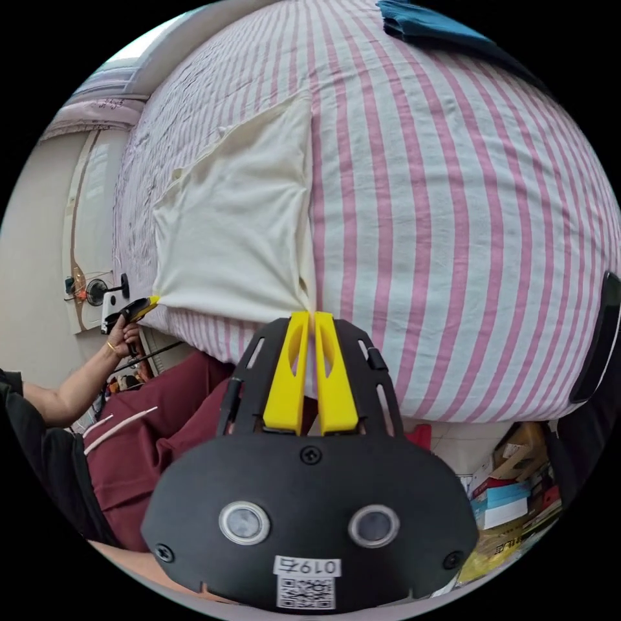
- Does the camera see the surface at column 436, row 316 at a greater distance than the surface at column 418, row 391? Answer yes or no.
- no
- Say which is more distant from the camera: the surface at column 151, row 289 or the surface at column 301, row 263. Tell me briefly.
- The surface at column 151, row 289, by depth.
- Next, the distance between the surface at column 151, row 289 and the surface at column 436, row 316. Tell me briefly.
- Close to 0.776m.
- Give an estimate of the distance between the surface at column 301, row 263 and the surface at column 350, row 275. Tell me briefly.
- Straight line: 0.052m.
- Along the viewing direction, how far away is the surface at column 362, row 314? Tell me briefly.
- Its depth is about 0.175m.
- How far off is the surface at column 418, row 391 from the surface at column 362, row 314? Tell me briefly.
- Straight line: 0.102m.
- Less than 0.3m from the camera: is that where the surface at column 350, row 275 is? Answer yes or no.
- yes
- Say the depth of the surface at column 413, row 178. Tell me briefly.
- Looks like 0.117m.
